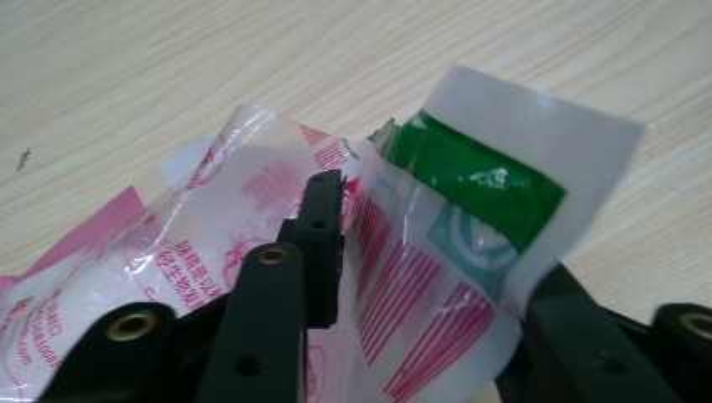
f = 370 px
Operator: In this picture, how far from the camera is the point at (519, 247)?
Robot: 7.2 cm.
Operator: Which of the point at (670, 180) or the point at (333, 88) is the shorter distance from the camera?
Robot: The point at (670, 180).
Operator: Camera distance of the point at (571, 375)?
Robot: 5.1 cm.
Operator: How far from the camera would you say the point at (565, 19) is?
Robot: 17.5 cm.
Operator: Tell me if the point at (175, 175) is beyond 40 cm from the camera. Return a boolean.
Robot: False
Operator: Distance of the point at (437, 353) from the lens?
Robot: 7.8 cm.
